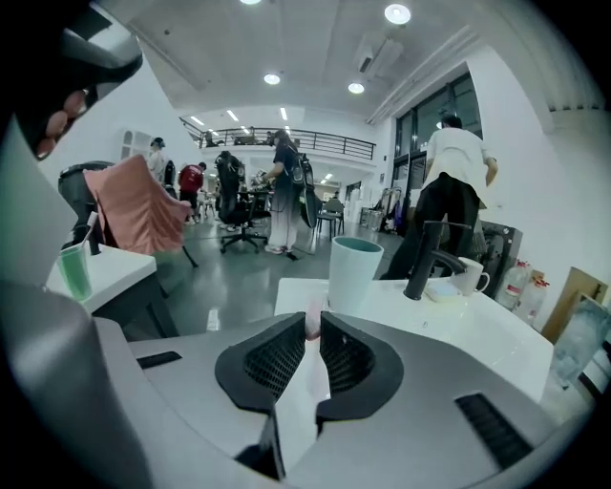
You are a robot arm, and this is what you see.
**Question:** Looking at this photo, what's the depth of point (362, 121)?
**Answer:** 4.93 m

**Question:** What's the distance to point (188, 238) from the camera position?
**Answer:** 1.89 m

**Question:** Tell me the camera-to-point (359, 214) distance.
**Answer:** 5.86 m

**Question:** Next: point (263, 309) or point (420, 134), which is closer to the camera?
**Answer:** Point (263, 309)

